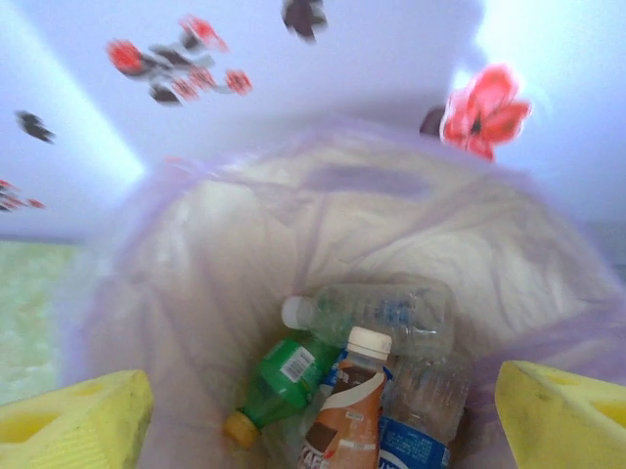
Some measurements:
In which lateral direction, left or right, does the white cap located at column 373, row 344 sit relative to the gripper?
right
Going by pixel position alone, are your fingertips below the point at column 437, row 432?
no
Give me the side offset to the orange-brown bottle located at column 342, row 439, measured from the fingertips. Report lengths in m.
right by 0.017m
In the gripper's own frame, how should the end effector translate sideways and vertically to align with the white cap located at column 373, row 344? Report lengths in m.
right by 0.041m / down by 0.121m
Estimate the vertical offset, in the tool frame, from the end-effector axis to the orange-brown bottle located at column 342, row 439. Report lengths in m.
down by 0.166m
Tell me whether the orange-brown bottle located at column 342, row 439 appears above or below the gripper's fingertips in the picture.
below
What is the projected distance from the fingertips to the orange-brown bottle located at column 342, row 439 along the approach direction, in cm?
11.0cm
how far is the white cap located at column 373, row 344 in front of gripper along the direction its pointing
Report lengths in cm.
15.5cm
